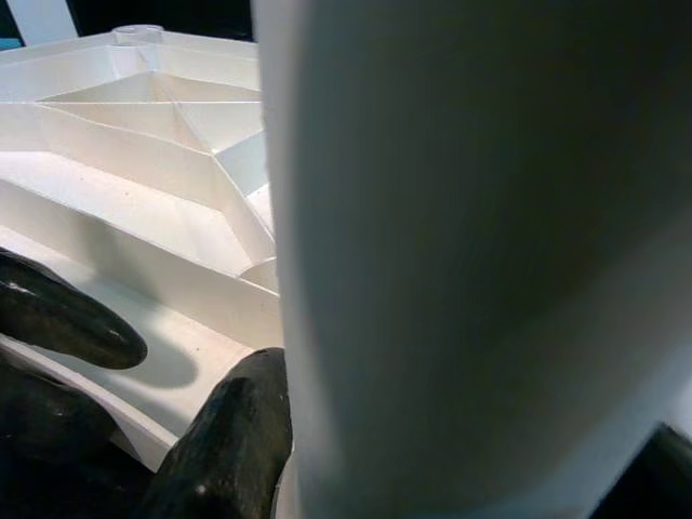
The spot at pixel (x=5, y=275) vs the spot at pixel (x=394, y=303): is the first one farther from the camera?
yes
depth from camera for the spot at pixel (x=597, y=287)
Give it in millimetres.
67mm
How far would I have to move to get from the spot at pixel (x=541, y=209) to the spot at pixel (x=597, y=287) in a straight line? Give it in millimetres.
17mm
